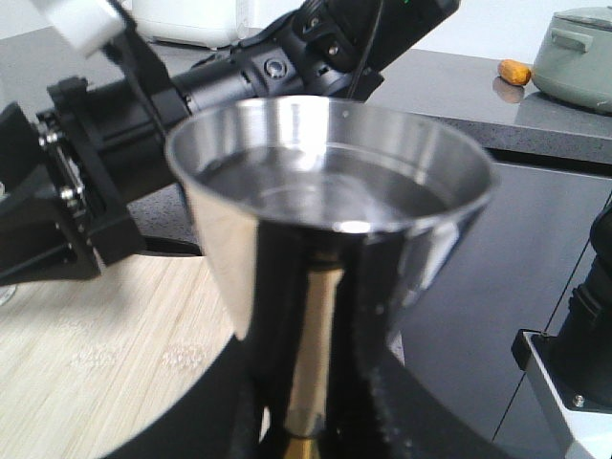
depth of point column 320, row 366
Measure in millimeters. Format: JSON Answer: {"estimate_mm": 71}
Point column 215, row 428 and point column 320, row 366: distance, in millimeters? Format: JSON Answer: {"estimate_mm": 17}
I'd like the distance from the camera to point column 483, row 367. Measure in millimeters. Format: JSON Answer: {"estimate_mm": 893}
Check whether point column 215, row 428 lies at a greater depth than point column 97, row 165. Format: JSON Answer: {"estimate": false}
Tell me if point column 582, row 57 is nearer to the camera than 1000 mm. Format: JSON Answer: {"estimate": true}
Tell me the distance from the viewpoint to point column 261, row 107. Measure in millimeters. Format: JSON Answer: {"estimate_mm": 105}
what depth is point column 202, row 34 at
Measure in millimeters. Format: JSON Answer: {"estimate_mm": 893}
